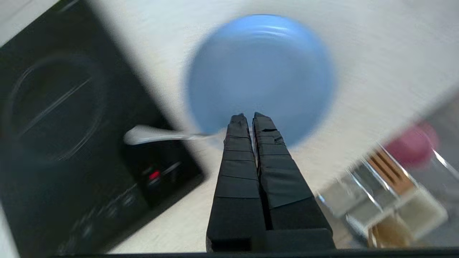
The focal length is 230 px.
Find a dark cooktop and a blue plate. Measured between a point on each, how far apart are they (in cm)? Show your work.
Dark cooktop: pixel (86, 185), depth: about 35.3 cm
Blue plate: pixel (260, 69), depth: about 34.8 cm
Gap in the image plane: about 31.5 cm
Depth gap = 35.3 - 34.8 = 0.5 cm
Distance = sqrt(gap in the image plane^2 + depth gap^2) = sqrt(31.5^2 + 0.5^2) = 31.5 cm
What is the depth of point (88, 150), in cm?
36.5
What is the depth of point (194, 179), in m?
0.327
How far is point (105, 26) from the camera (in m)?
0.416
